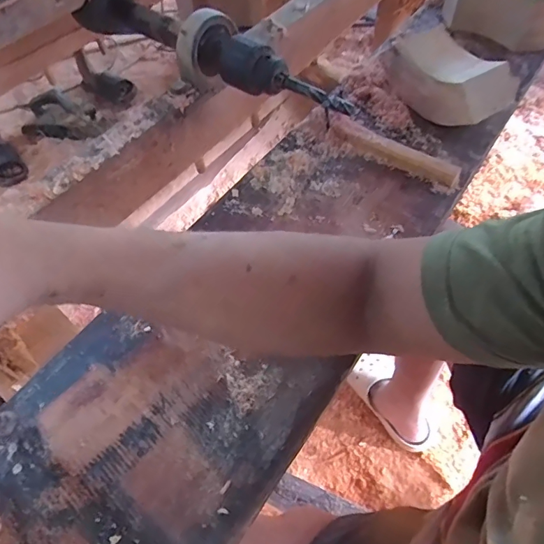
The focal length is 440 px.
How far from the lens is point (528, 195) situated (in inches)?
50.31

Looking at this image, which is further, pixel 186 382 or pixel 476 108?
pixel 476 108

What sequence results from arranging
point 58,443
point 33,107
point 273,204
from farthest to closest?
point 33,107
point 273,204
point 58,443

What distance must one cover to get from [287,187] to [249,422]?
26.9 centimetres

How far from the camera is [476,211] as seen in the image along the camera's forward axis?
4.026ft

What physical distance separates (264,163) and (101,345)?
0.28 m

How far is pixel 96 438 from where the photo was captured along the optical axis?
14.64 inches

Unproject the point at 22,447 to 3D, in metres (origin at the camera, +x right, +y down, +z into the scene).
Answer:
(-0.209, 0.148, 0.369)

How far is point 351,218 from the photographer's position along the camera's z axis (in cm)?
48.4

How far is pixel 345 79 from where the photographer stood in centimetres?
61.5

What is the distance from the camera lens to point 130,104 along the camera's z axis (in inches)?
64.07

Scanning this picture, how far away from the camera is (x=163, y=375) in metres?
0.40

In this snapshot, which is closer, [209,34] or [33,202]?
[33,202]

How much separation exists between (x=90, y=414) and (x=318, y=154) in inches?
14.96

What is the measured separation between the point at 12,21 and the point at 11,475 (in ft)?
1.82

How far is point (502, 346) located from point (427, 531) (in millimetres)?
368

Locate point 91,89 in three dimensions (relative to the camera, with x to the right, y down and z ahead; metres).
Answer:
(-0.688, -0.694, 1.666)

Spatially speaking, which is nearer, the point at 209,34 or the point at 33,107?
the point at 209,34

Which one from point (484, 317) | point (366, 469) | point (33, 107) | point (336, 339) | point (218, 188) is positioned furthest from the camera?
point (33, 107)

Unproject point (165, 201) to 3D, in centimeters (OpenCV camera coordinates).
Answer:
(-31.3, -20.8, 128.9)

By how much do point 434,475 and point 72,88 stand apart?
1.75 metres

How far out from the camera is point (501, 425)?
0.54 metres

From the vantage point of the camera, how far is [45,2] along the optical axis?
591mm
